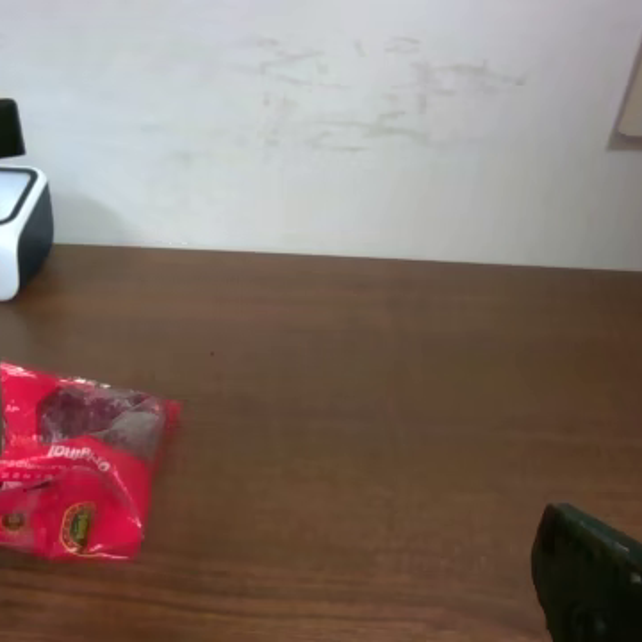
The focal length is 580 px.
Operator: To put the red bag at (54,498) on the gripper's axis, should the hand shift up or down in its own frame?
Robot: Down.
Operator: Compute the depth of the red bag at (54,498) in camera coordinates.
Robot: Roughly 27.1cm.
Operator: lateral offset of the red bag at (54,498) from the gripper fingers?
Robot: Left by 9.3cm.
